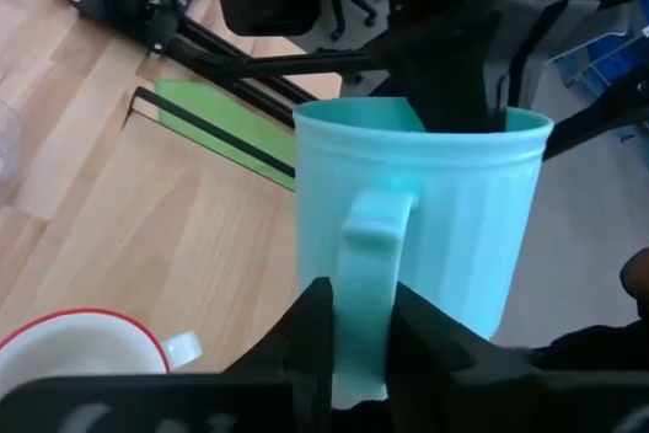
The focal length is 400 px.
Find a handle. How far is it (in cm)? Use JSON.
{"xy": [376, 222], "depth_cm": 8.6}
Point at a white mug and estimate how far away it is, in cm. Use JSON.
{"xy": [79, 342], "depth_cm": 19.4}
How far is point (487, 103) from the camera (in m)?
0.141
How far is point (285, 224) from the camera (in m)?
0.413
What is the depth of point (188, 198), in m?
0.362
